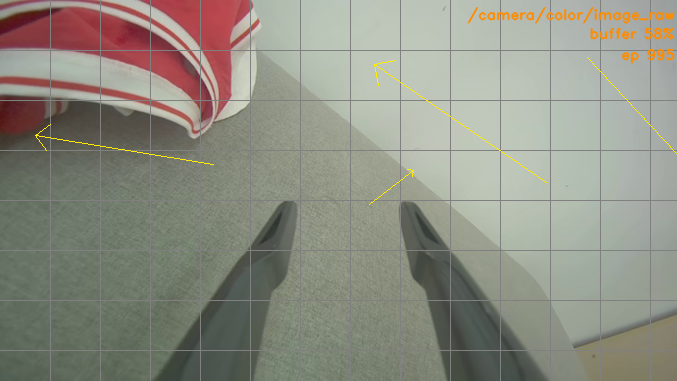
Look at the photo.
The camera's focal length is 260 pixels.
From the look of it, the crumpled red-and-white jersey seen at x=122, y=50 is 129mm from the camera.
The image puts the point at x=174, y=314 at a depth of 142mm.
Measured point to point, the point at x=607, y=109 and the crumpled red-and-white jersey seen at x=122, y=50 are 866mm apart.
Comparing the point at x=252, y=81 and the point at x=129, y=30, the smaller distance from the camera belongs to the point at x=129, y=30.
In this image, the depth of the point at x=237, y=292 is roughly 66mm.
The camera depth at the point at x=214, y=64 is 175mm.
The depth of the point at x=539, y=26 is 494mm.
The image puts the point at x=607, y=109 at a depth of 566mm.
